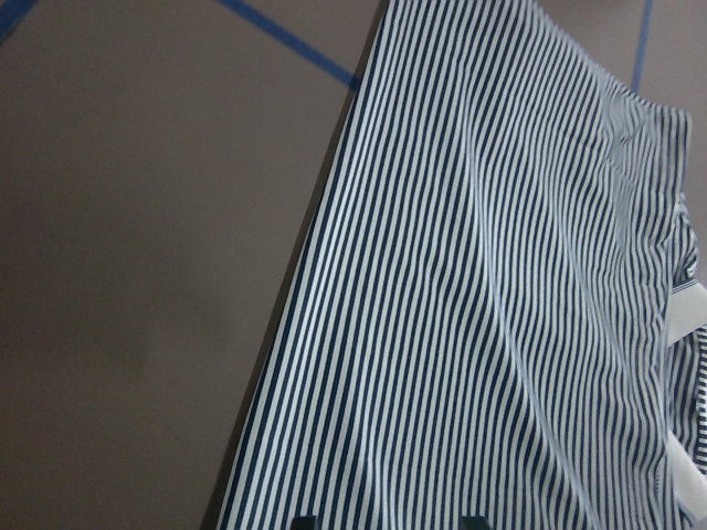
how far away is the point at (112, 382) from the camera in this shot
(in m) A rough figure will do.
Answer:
0.23 m.
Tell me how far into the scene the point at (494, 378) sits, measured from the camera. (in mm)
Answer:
323 mm.
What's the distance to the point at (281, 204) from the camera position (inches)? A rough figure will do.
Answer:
11 in.
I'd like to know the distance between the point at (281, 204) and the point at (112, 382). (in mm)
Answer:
121 mm.
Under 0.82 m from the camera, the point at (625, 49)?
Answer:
Yes.
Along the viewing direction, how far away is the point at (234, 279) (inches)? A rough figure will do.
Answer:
10 in.
